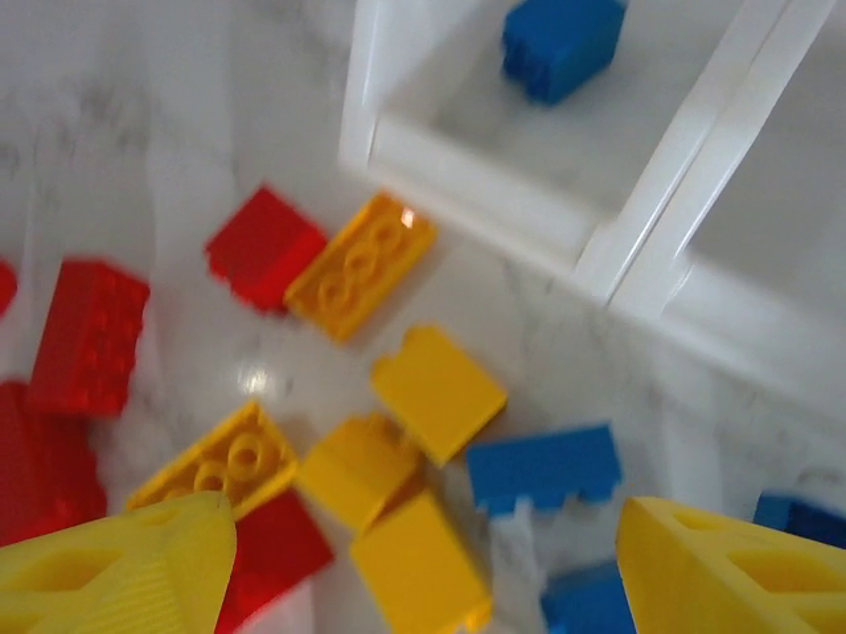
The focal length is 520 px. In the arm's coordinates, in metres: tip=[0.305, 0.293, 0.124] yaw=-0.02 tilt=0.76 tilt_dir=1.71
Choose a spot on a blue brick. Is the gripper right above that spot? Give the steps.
Blue brick: pixel (583, 601)
Spot straight below the gripper: (472, 507)
Error right in the image ≈ 0.035 m
Error up in the image ≈ -0.026 m
Image right, in the arm's axes = (cos(yaw), sin(yaw)) = (cos(-0.02), sin(-0.02)) = (1.000, -0.020)
Image up, in the arm's axes = (-sin(yaw), cos(yaw)) = (0.020, 1.000)
Move = error right * image right + error up * image up = 0.035 * (1.000, -0.020) + (-0.026) * (0.020, 1.000) = (0.034, -0.027) m
Target = tip + move = (0.305, 0.293) + (0.034, -0.027) = (0.339, 0.266) m
Distance to move = sqrt(0.034^2 + (-0.027)^2) = 0.043 m
Lined up (within 0.02 m)? 0.043 >= 0.02, so no
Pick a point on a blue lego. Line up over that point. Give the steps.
Blue lego: pixel (547, 468)
Spot straight below the gripper: (472, 507)
Error right in the image ≈ 0.027 m
Error up in the image ≈ 0.013 m
Image right, in the arm's axes = (cos(yaw), sin(yaw)) = (cos(-0.02), sin(-0.02)) = (1.000, -0.020)
Image up, in the arm's axes = (-sin(yaw), cos(yaw)) = (0.020, 1.000)
Move = error right * image right + error up * image up = 0.027 * (1.000, -0.020) + 0.013 * (0.020, 1.000) = (0.027, 0.012) m
Target = tip + move = (0.305, 0.293) + (0.027, 0.012) = (0.332, 0.305) m
Distance to move = sqrt(0.027^2 + 0.012^2) = 0.030 m
Lined up to begin with (within 0.02 m)? 0.030 >= 0.02, so no
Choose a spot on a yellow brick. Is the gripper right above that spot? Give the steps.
Yellow brick: pixel (350, 278)
Spot straight below the gripper: (472, 507)
Error right in the image ≈ -0.047 m
Error up in the image ≈ 0.091 m
Image right, in the arm's axes = (cos(yaw), sin(yaw)) = (cos(-0.02), sin(-0.02)) = (1.000, -0.020)
Image up, in the arm's axes = (-sin(yaw), cos(yaw)) = (0.020, 1.000)
Move = error right * image right + error up * image up = -0.047 * (1.000, -0.020) + 0.091 * (0.020, 1.000) = (-0.045, 0.092) m
Target = tip + move = (0.305, 0.293) + (-0.045, 0.092) = (0.260, 0.385) m
Distance to move = sqrt((-0.045)^2 + 0.092^2) = 0.102 m
Lined up (within 0.02 m)? 0.102 >= 0.02, so no
